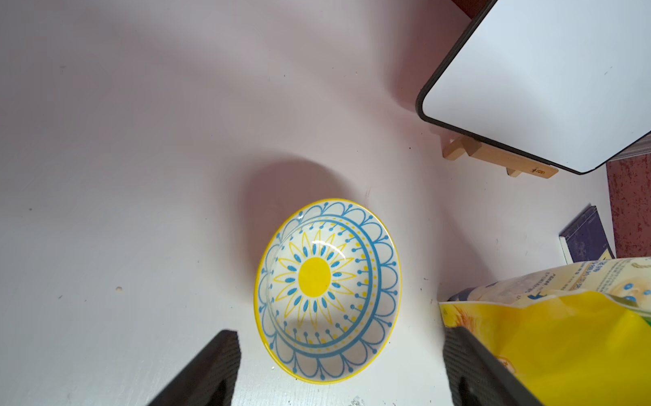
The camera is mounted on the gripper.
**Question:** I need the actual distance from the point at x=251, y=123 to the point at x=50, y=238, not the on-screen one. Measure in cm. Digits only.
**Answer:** 14.9

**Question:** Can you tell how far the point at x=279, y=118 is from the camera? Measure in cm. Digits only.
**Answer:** 25.7

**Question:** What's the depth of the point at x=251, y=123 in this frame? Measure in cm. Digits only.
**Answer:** 24.4

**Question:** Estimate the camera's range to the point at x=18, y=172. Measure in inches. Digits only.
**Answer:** 6.9

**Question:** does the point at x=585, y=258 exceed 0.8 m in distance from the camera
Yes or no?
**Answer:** No.

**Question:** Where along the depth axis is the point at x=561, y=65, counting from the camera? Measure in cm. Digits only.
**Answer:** 24.7

